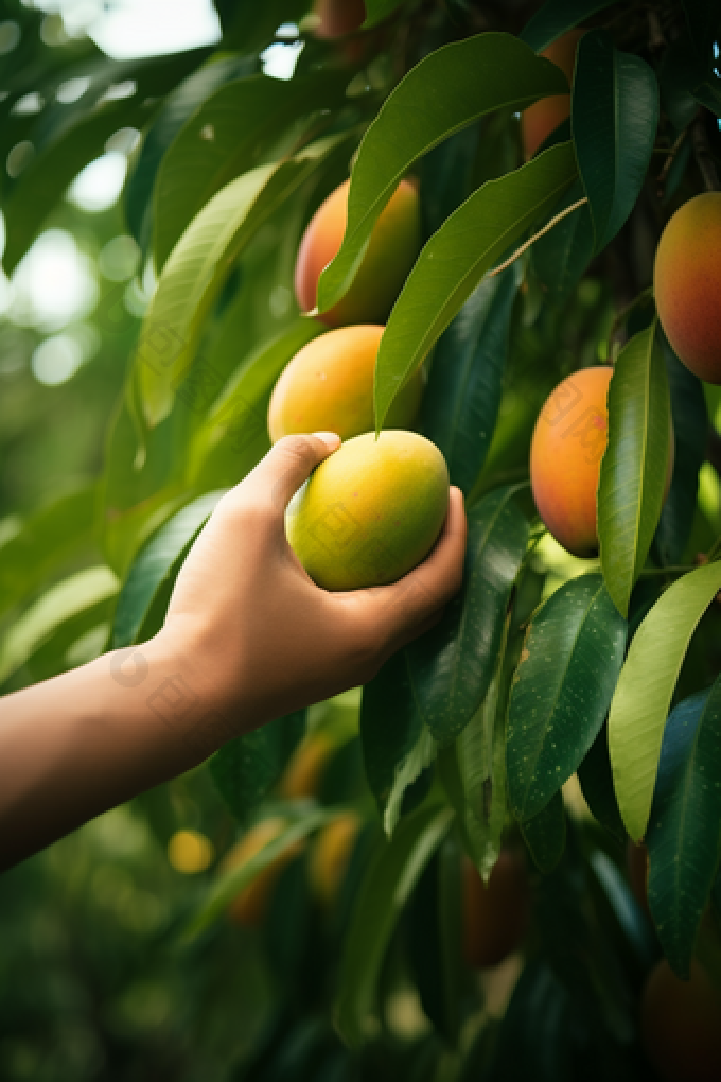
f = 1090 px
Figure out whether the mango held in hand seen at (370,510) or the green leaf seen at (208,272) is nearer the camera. The mango held in hand is closest.
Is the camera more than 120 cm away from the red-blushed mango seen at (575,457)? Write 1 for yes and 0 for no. 0
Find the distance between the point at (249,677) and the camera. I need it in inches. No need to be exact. I'd say 20 in.
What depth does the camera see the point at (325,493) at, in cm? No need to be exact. Roughly 55 cm from the viewpoint.
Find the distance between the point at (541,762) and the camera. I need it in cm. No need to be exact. Around 51 cm.
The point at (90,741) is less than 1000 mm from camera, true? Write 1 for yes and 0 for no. 1
